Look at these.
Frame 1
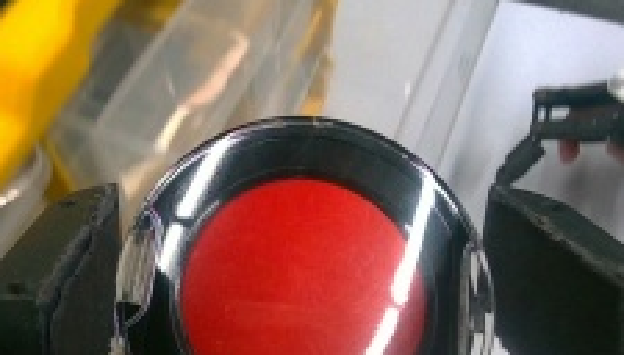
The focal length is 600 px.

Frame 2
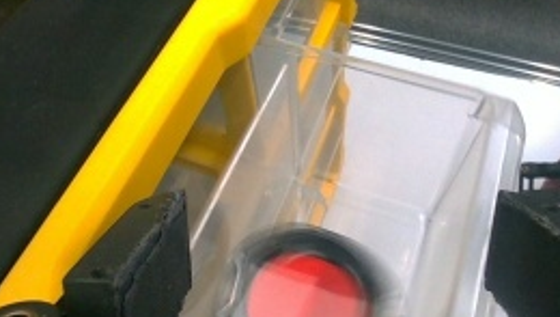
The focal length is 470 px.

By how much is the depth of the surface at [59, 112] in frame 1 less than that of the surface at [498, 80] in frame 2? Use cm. 37.2
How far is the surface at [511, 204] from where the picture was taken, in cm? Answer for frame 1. 9.6
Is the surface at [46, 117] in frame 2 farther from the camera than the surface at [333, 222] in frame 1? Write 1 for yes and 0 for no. 1
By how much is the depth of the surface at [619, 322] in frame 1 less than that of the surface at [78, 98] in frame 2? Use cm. 5.6
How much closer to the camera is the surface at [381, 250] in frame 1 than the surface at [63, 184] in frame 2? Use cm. 2.7
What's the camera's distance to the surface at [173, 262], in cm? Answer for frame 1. 8.2
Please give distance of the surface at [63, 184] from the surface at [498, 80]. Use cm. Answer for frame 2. 50.4
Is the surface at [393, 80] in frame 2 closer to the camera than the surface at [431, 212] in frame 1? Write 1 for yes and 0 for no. 0
